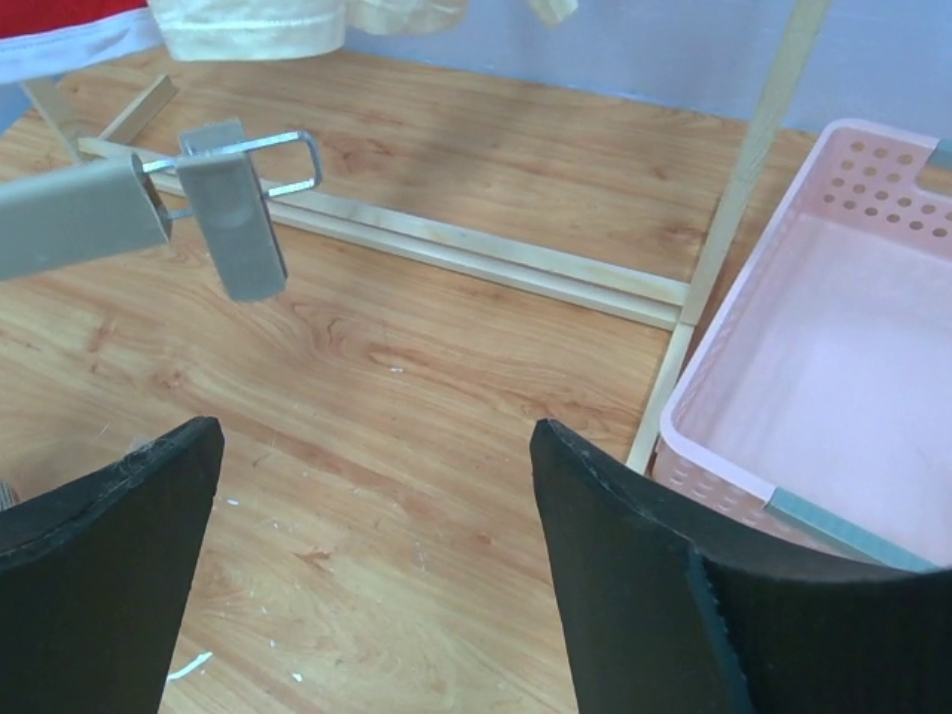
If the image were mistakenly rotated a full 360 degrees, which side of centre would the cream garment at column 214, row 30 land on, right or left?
left
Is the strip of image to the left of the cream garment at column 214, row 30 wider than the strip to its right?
no
